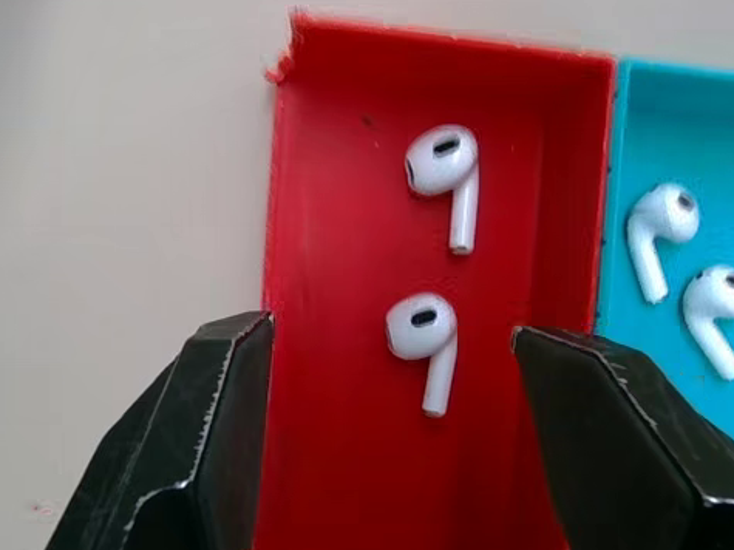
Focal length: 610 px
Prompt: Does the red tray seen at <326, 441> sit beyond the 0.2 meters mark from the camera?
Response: no

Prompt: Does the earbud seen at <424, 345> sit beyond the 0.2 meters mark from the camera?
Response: no

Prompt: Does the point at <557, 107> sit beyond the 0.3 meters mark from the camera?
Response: no

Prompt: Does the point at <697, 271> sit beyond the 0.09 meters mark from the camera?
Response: yes

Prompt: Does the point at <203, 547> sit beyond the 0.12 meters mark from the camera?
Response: no

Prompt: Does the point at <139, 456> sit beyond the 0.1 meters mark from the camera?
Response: no

